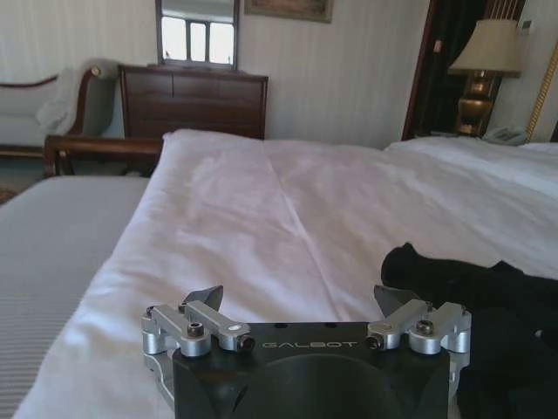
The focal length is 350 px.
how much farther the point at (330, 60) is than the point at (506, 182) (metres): 2.20
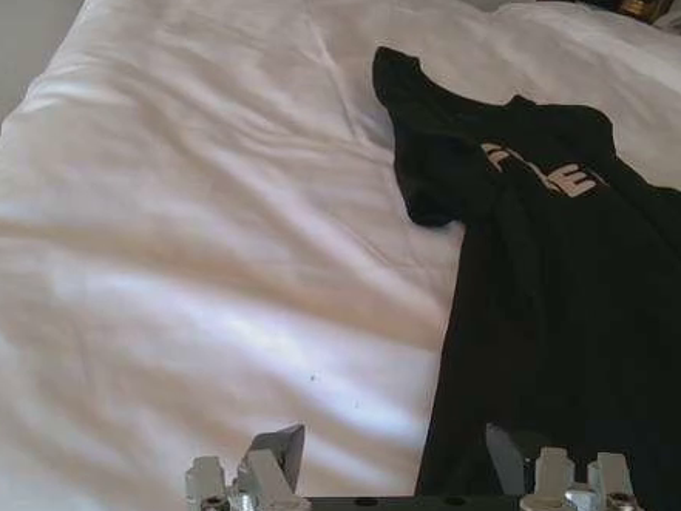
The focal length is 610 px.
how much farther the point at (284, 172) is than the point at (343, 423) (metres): 0.20
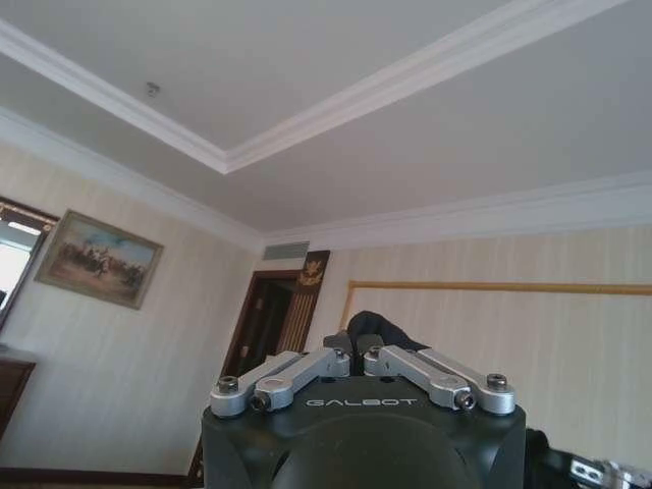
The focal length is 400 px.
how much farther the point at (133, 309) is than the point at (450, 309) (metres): 1.12
